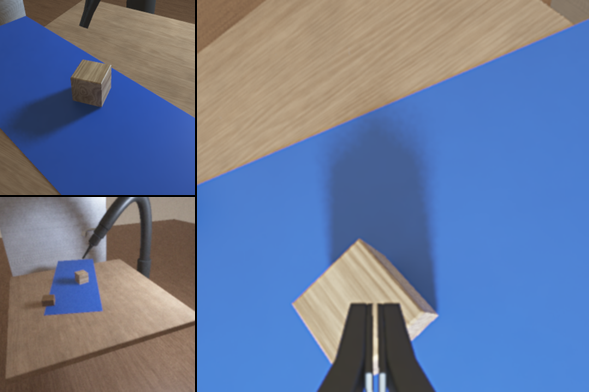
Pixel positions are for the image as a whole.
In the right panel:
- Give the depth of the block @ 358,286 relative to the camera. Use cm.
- 17.5 cm
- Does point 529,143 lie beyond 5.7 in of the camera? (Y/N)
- Y
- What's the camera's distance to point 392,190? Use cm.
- 25.2 cm
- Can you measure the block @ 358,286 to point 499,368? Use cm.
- 9.8 cm
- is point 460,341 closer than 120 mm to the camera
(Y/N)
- N
